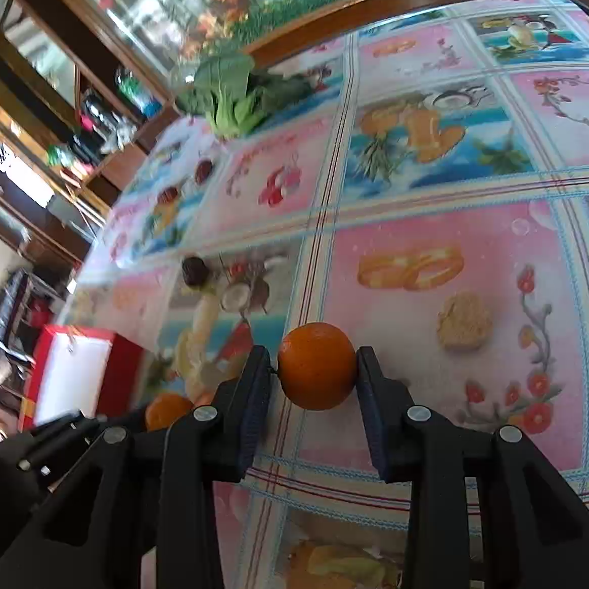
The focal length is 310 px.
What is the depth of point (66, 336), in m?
0.32
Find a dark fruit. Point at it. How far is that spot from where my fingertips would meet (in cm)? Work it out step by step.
Where the fingertips would meet: pixel (314, 359), depth ~ 12.9 cm
Dark fruit: pixel (195, 272), depth ~ 21.5 cm
Forward = object depth - fingertip depth = 21.5 - 12.9 = 8.6 cm
Right of the fingertips ~ -8.5 cm
Down from the fingertips ~ -3.7 cm
Total distance = sqrt(forward**2 + right**2 + down**2) = sqrt(8.6**2 + (-8.5)**2 + (-3.7)**2) = 12.6 cm
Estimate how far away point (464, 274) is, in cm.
13.1
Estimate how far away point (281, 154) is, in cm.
26.7
